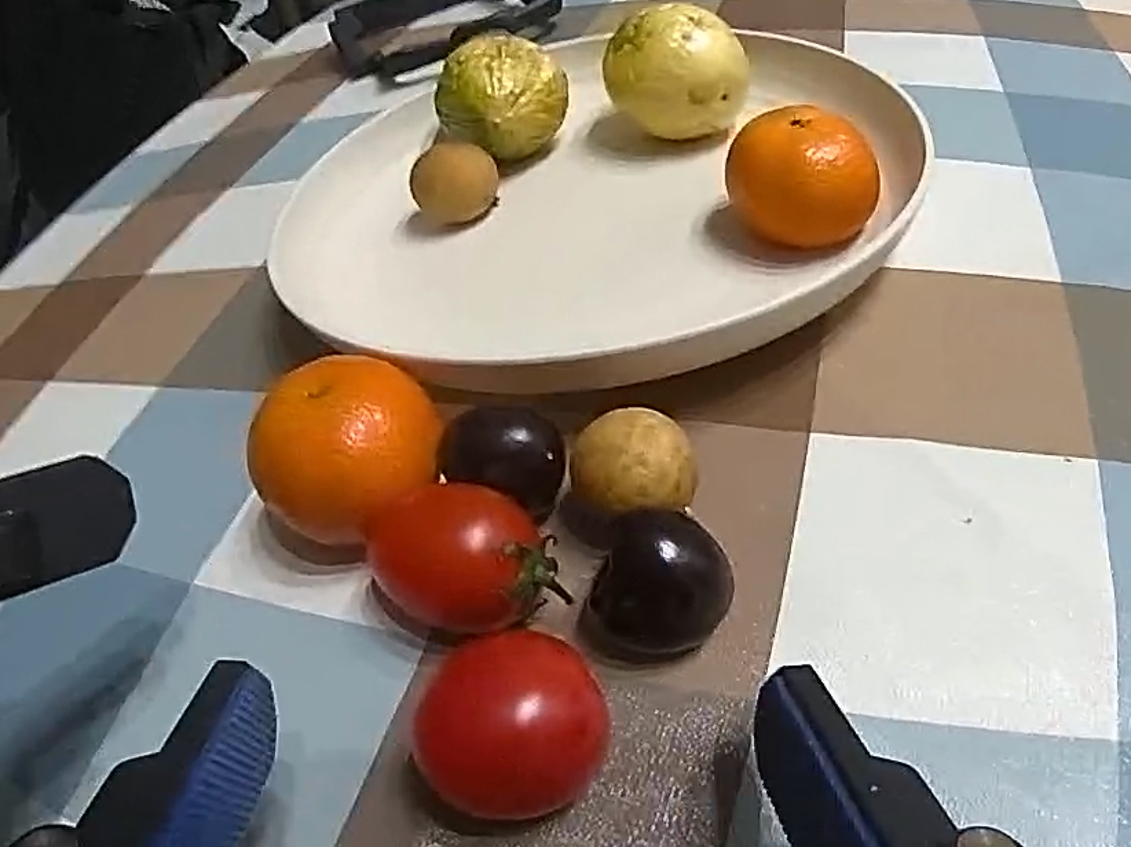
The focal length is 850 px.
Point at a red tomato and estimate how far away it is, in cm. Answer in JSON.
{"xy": [513, 721], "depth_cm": 12.1}
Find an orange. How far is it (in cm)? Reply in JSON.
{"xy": [346, 435], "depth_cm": 16.3}
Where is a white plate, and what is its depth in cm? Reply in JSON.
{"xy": [612, 267], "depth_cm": 22.9}
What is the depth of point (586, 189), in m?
0.26
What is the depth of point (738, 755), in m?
0.13
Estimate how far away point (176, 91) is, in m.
0.74
